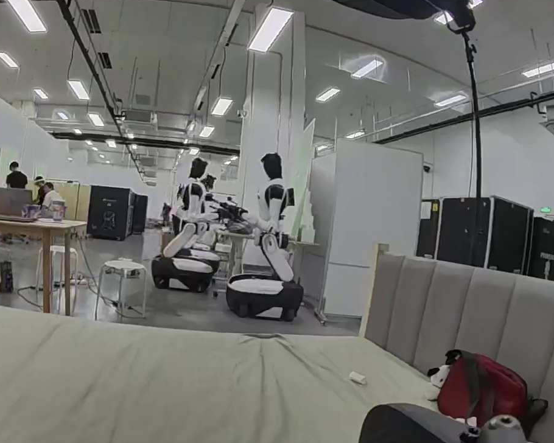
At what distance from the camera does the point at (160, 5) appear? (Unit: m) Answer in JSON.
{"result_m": 5.625}
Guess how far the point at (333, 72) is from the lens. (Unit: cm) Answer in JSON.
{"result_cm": 744.4}
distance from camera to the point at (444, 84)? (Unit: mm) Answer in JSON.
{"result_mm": 7927}
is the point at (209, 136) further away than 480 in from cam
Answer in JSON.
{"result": false}
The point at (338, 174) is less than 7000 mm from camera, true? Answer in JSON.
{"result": true}
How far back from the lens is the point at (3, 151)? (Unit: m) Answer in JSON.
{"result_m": 5.531}
